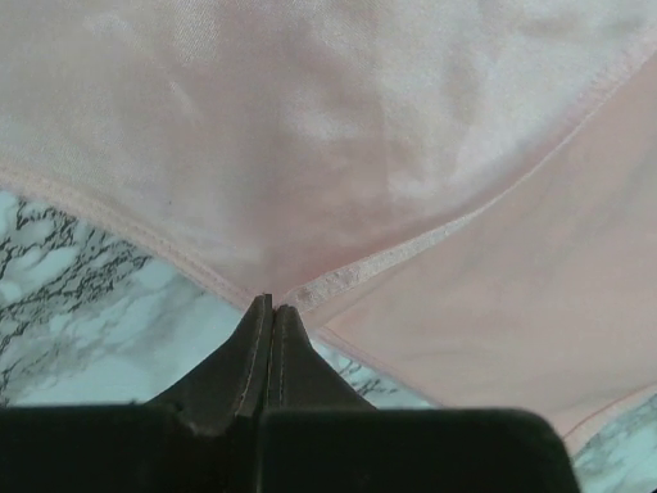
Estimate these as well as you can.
Of pixel (639, 292) and pixel (343, 199), which sits deeper in the scene?
pixel (639, 292)
Out of pixel (637, 326) and pixel (304, 68), which is closer in?
pixel (304, 68)
distance from pixel (639, 292) to pixel (168, 144) (inches)?
about 7.4 inches
depth from camera for pixel (298, 347)
Measure in inches.
about 4.1 inches
camera to pixel (168, 144) distance pls
Measure in inches.
about 6.1 inches
Tell me the distance from the viewpoint to pixel (596, 113). Measure in inches.
about 6.6 inches
Between pixel (343, 199) and pixel (298, 347), how far is it (inches)?
about 2.9 inches
